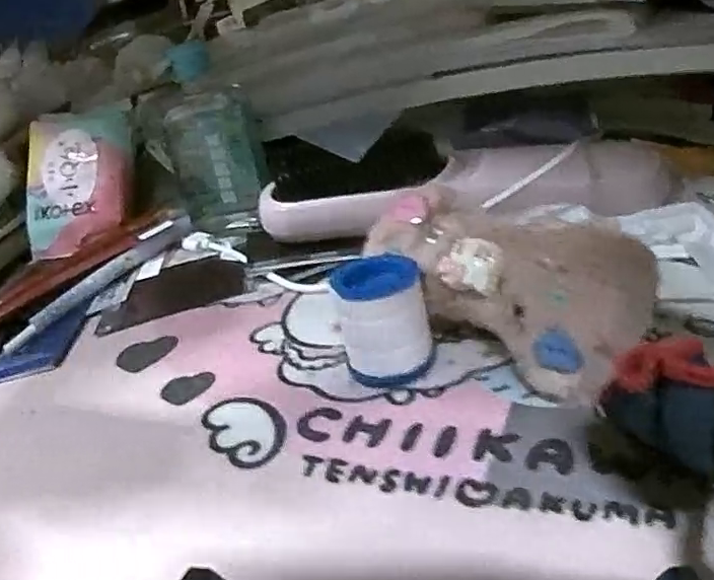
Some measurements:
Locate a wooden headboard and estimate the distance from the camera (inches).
I don't see the wooden headboard anywhere in the frame.
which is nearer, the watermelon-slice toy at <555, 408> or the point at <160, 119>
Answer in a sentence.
I can't answer that: there isn't a watermelon-slice toy in the photo.
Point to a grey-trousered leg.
No grey-trousered leg in view, so I can't say.
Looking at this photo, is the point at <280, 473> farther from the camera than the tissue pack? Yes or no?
No
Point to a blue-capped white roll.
<380, 320>
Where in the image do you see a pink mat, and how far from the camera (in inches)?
<120, 511>, 7.0in
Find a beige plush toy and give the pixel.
<546, 298>
